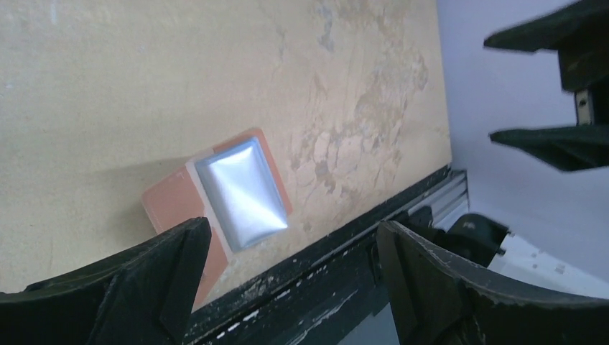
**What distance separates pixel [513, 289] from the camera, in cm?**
6.9

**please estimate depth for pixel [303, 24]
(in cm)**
38.0

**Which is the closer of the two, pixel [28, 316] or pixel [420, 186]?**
pixel [28, 316]

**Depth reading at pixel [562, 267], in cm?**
38.4

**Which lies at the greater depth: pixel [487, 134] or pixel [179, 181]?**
pixel [487, 134]

